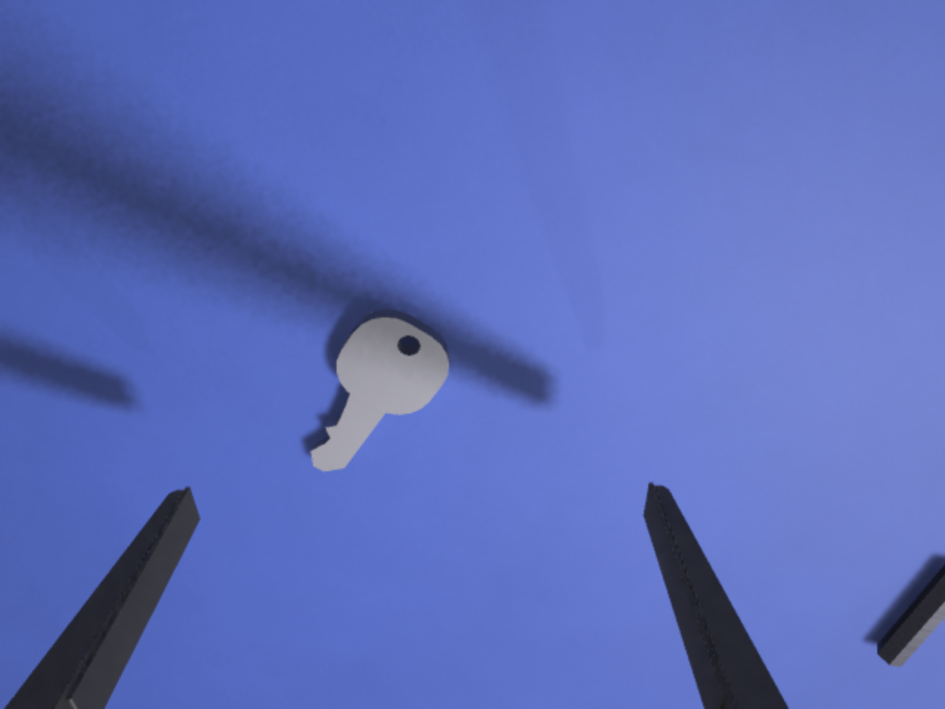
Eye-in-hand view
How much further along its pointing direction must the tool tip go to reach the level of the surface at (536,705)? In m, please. 0.017 meters
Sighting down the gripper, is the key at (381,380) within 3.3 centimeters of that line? yes
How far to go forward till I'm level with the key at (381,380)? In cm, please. 1.7 centimeters
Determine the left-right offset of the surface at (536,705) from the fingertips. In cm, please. 2.6 centimeters right
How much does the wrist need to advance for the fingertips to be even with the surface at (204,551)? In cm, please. 1.9 centimeters
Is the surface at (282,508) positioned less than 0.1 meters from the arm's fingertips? yes
